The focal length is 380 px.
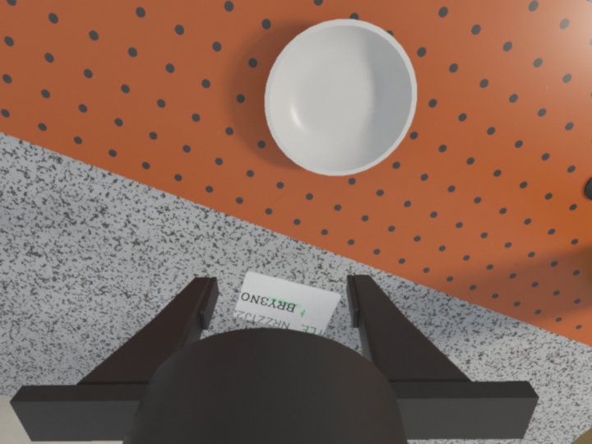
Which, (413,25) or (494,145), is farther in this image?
(494,145)

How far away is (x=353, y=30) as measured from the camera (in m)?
0.214

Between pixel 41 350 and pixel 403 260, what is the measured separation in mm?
354

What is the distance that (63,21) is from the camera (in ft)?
0.746

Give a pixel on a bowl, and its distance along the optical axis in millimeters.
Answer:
[340, 97], 246 millimeters

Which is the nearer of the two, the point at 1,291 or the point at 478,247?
the point at 478,247

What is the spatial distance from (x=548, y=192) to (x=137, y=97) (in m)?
0.304

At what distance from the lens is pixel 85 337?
357mm

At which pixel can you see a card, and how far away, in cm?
(285,303), 33.6 cm

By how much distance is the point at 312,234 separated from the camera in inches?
11.85

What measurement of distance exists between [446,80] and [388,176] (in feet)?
0.240

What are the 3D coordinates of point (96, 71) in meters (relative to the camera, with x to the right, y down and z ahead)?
(-0.128, -0.096, 0.241)

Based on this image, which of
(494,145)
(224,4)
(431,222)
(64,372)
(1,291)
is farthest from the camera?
(64,372)

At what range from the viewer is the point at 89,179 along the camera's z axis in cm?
27.9

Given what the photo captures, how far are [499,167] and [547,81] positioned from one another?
0.061m

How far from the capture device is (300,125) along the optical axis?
9.95 inches

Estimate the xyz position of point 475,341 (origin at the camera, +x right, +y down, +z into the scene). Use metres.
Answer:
(0.173, 0.115, 0.361)

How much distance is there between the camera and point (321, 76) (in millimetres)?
239

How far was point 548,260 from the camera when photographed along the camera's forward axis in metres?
0.314
